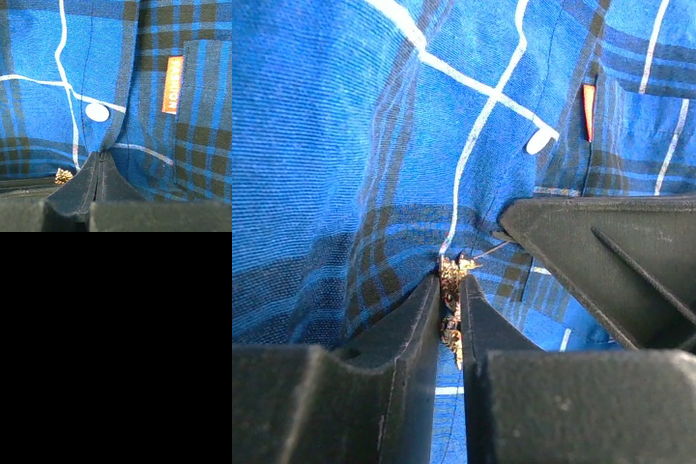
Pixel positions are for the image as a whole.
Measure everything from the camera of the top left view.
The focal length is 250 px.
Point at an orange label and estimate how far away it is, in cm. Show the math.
Position in the image: (173, 85)
Opposite edges: (169, 113), (176, 56)
Span in pixels = √((176 − 169)² + (113 − 56)²) = 57 px
Physical span ≈ 2.6 cm
Depth = focal length × physical span ÷ span in pixels = 250 × 2.6 ÷ 57 = 11.4 cm
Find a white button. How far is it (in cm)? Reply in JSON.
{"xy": [97, 112], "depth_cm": 13.2}
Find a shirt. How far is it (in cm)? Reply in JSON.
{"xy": [2, 48], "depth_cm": 14.3}
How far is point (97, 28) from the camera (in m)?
0.119
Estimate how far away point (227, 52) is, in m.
0.098
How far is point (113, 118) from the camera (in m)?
0.130
